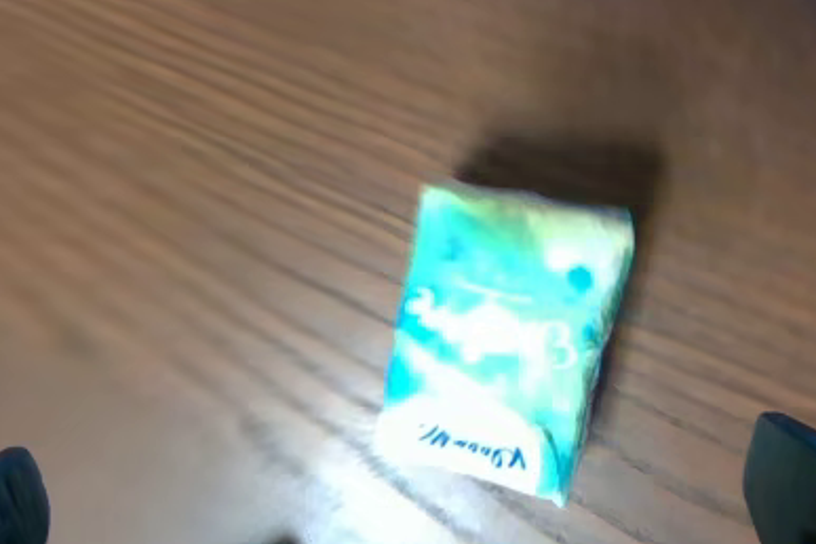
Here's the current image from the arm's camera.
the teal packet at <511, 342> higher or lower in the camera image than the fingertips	higher
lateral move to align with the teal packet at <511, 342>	3.2 centimeters to the right
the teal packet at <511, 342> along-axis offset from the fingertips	6.8 centimeters
